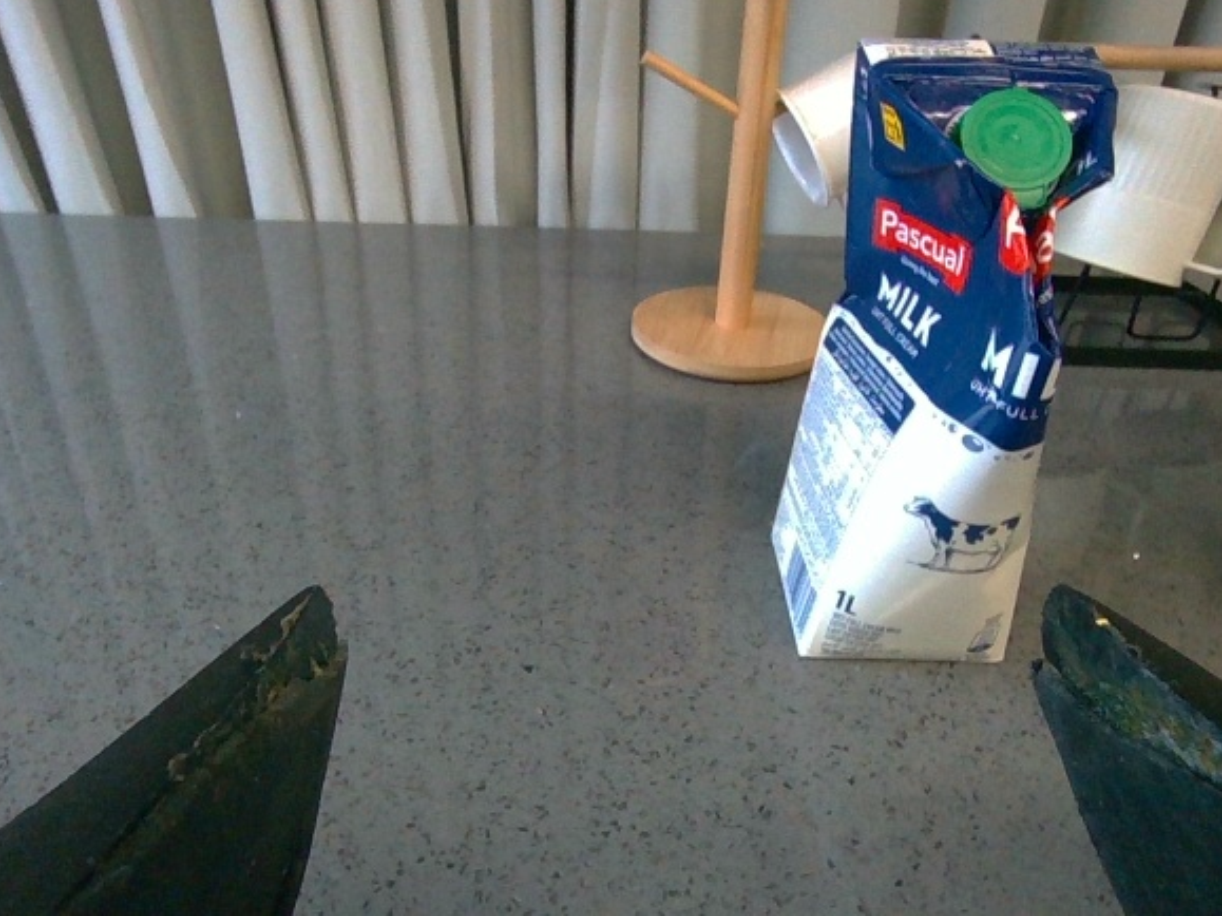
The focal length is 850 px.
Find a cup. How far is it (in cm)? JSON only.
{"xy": [1140, 229], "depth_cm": 46.1}
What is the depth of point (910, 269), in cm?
25.6
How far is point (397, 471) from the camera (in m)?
0.40
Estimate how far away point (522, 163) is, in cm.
72.6
